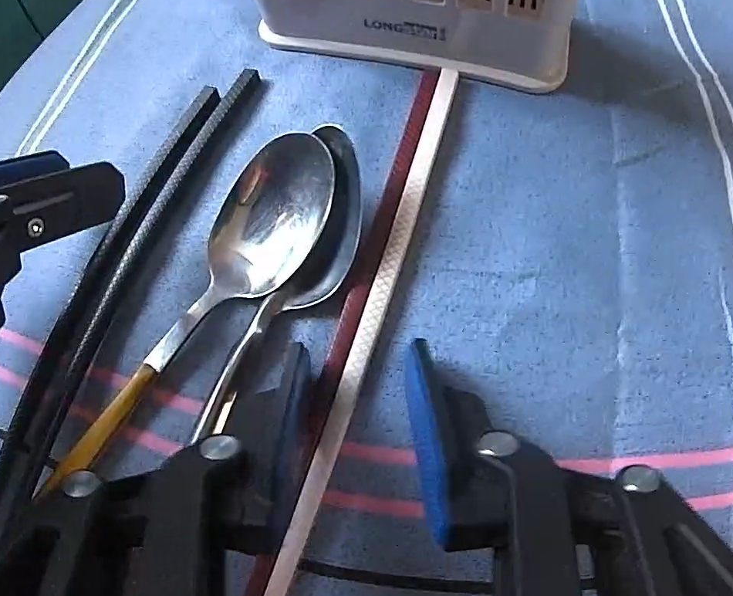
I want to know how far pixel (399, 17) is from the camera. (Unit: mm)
The depth is 155 millimeters.
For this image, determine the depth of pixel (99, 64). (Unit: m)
Roughly 0.195 meters from the viewpoint.
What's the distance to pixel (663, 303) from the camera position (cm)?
It's roughly 13.3 centimeters from the lens.
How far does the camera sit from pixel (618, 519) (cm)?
The camera is 6.6 centimeters from pixel (618, 519).
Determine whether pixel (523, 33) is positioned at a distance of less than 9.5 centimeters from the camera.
No
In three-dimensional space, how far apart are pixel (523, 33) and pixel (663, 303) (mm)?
Best guess: 105 millimeters.
